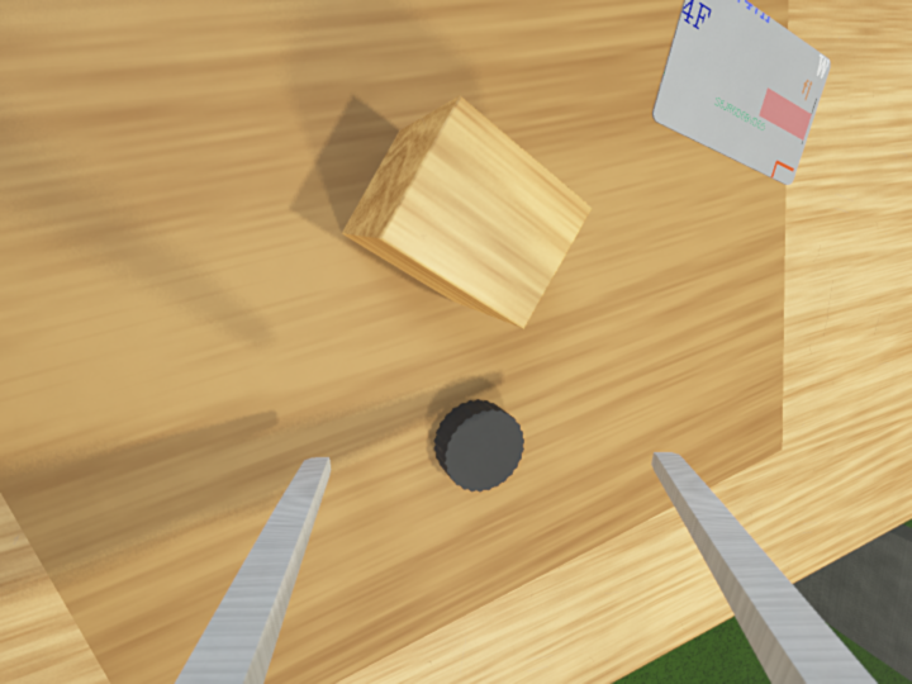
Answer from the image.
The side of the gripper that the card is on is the right.
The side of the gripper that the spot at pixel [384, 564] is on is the left.
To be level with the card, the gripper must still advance 11 centimetres.
